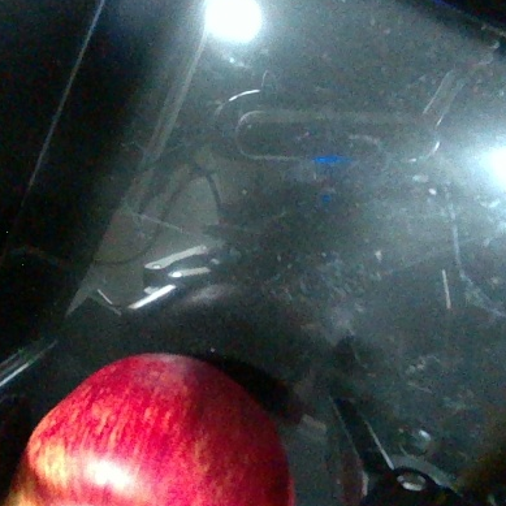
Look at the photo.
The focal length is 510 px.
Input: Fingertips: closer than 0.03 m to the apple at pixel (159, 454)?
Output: no
